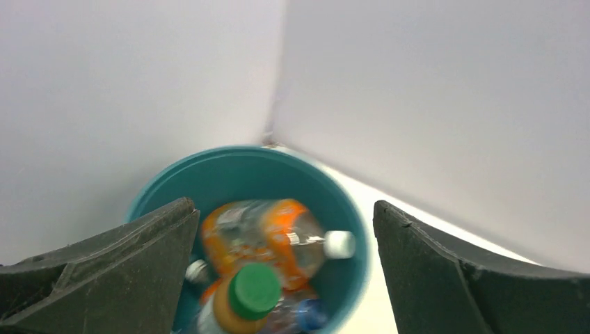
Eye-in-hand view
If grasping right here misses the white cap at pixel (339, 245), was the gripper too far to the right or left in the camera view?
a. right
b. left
b
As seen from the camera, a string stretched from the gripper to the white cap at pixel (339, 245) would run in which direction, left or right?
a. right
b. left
a
